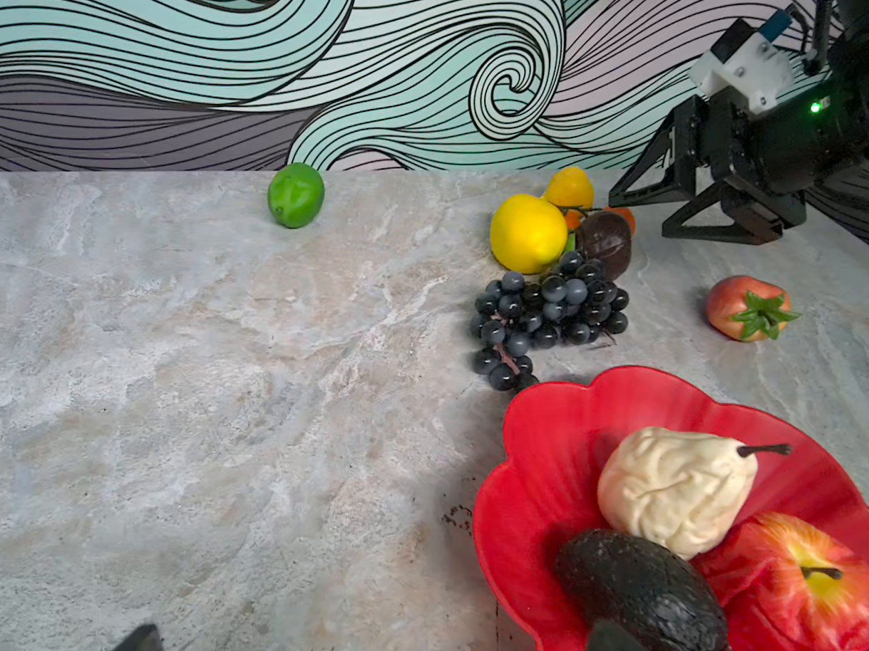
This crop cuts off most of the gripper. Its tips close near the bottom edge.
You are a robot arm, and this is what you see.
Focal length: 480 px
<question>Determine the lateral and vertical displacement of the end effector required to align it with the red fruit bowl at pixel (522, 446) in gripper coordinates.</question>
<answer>The in-plane displacement from the gripper axis to the red fruit bowl at pixel (522, 446) amounts to 8.9 cm to the right and 8.6 cm down.</answer>
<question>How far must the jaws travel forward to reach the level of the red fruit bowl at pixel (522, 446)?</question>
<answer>The red fruit bowl at pixel (522, 446) is 17.7 cm ahead.</answer>
